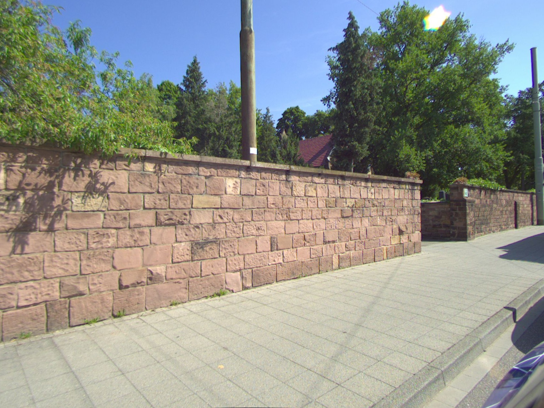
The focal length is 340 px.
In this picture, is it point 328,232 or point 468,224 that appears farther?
point 468,224

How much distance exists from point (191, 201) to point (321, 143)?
4811 cm

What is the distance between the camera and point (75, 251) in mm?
3581

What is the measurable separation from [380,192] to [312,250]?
2.73 meters

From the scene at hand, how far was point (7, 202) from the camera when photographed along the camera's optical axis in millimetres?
3151

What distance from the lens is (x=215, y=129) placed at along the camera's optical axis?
79.1 ft

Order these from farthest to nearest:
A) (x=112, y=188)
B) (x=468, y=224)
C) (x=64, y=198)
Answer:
(x=468, y=224) → (x=112, y=188) → (x=64, y=198)

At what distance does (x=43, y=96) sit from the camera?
3452 mm

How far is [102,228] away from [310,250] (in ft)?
12.2

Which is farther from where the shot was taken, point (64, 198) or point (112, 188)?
point (112, 188)

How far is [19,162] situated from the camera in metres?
3.25

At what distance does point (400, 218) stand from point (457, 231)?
19.1 ft

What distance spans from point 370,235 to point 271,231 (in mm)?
3090

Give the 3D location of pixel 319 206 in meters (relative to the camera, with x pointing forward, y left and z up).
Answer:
(6.53, -0.90, -0.04)

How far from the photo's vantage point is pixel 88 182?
367 centimetres

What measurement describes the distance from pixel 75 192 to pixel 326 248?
14.9 feet

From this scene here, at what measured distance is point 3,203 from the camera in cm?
313

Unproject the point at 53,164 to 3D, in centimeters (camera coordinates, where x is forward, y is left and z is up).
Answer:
(343, 231, 40)

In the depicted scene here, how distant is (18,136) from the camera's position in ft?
10.1

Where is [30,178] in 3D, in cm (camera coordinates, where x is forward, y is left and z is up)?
(328, 246, 25)

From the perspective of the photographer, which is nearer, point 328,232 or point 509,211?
point 328,232

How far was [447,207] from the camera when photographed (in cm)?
1376

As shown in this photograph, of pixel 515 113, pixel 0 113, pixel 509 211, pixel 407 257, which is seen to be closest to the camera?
pixel 0 113
